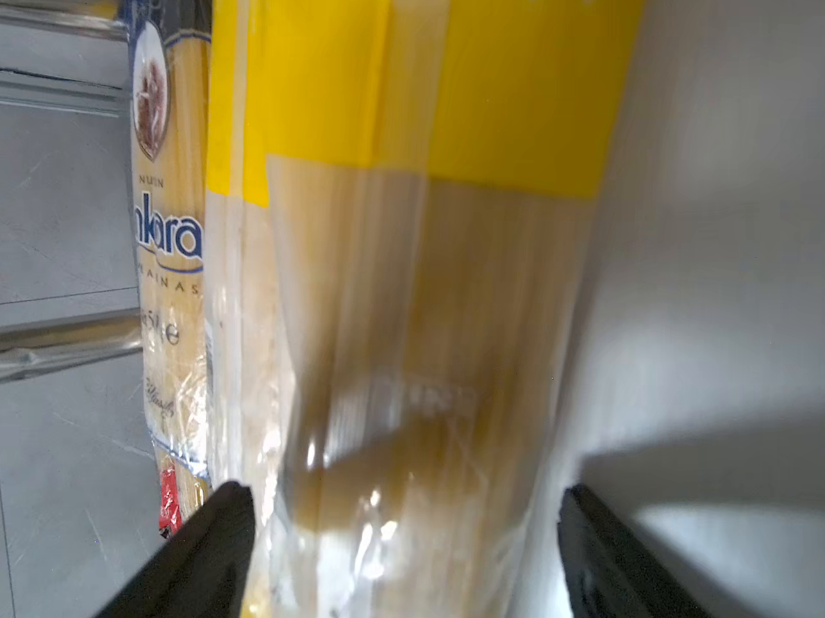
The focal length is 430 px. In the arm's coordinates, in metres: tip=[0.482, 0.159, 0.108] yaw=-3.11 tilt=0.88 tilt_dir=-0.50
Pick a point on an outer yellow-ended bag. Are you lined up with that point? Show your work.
Outer yellow-ended bag: pixel (416, 139)
Where the gripper would land if lowered straight down: (400, 502)
Gap right in the picture: about 0.014 m
Gap up in the picture: about 0.071 m
Picture right, in the arm's axes = (cos(yaw), sin(yaw)) = (cos(-3.11), sin(-3.11)) = (-1.000, -0.032)
Picture up, in the arm's axes = (-sin(yaw), cos(yaw)) = (0.032, -1.000)
Move = gap right * picture right + gap up * picture up = 0.014 * (-1.000, -0.032) + 0.071 * (0.032, -1.000) = (-0.012, -0.071) m
New position = tip + move = (0.482, 0.159) + (-0.012, -0.071) = (0.470, 0.088) m
Distance to move = sqrt((-0.012)^2 + (-0.071)^2) = 0.072 m
Lined up (within 0.02 m)? 0.072 >= 0.02, so no
